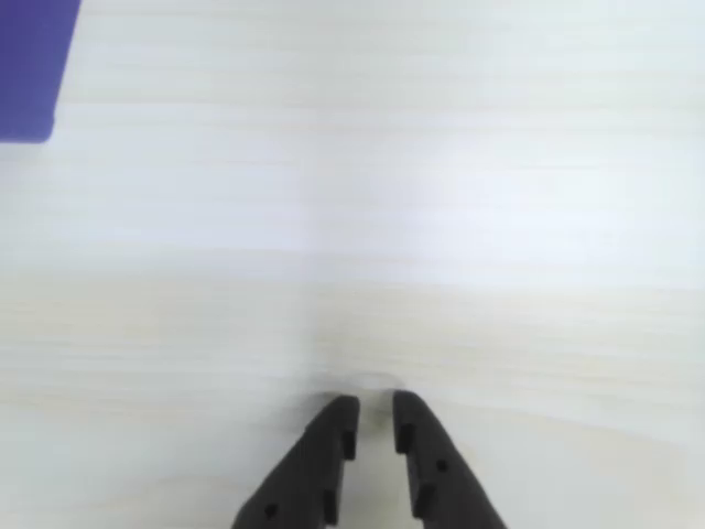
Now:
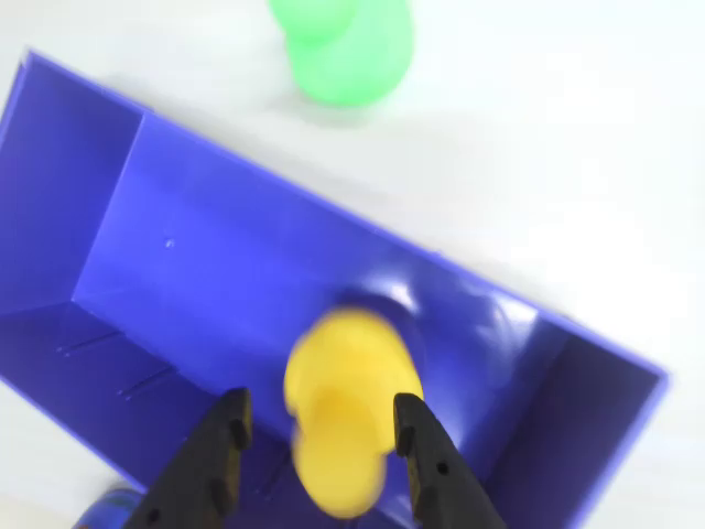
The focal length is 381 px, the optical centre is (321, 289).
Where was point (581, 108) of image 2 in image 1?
out of view
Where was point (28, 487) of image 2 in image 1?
out of view
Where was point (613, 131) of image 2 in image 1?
out of view
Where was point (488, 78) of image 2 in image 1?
out of view
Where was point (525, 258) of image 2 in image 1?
out of view
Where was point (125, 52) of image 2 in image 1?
out of view
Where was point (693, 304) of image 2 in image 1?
out of view
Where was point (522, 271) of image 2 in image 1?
out of view
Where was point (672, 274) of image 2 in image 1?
out of view
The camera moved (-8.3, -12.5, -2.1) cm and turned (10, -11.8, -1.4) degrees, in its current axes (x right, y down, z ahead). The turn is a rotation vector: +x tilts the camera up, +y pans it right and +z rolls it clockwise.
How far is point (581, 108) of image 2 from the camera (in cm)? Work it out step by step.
Match in image 1: out of view, so can't triangulate
Depth ≈ 15.9 cm
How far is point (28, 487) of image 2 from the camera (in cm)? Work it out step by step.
Match in image 1: out of view, so can't triangulate
Depth ≈ 22.3 cm
